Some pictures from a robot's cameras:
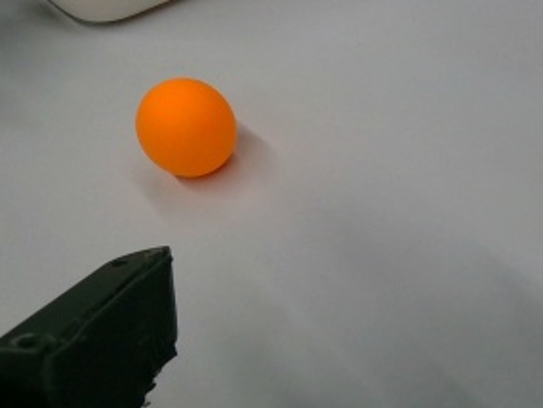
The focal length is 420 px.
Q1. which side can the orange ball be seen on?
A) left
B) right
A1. A

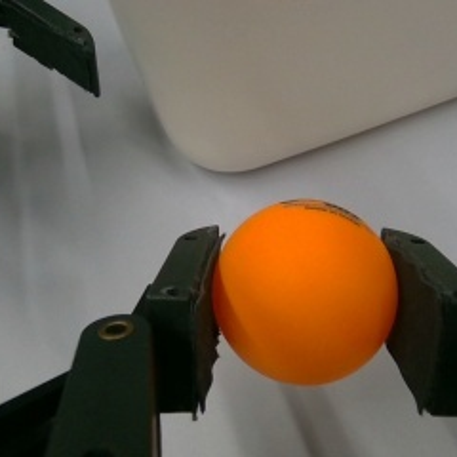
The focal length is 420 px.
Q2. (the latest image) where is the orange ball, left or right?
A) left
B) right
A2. B

